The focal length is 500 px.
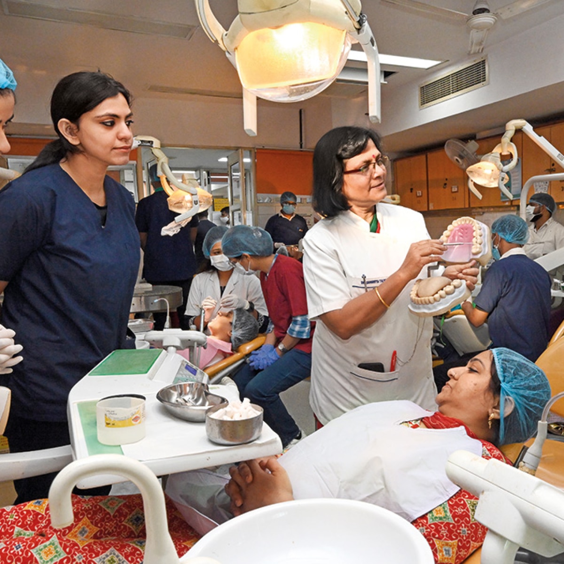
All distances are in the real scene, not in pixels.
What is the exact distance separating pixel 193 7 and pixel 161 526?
13.9ft

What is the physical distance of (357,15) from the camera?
3.16 feet

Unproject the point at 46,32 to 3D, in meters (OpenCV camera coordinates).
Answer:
(-2.14, -2.27, 4.52)

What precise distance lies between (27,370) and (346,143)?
1.21 metres

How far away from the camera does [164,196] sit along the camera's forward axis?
4.69 metres

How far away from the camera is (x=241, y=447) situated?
33.0 inches

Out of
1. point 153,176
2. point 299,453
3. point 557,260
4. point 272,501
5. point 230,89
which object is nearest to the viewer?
point 272,501

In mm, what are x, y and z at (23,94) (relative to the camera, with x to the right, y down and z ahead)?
(-3034, -2200, 5832)

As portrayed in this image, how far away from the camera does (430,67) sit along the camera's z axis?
5.59 meters

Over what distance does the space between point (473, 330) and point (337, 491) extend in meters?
2.35

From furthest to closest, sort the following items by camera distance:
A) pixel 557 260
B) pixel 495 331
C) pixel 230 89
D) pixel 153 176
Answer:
1. pixel 230 89
2. pixel 153 176
3. pixel 557 260
4. pixel 495 331

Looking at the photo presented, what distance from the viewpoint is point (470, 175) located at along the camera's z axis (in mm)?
3723

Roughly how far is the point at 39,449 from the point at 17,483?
20cm

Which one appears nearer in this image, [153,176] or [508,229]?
[508,229]

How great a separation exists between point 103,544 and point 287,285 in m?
1.91

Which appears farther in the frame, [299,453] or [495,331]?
[495,331]

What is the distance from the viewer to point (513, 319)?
8.96ft

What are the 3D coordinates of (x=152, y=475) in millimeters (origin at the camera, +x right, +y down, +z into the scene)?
(-150, 223, 573)

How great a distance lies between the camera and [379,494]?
1141 mm

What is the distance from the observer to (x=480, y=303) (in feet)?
9.37

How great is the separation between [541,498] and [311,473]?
704 mm

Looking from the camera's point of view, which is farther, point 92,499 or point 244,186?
point 244,186

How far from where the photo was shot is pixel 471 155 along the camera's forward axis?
13.6 feet
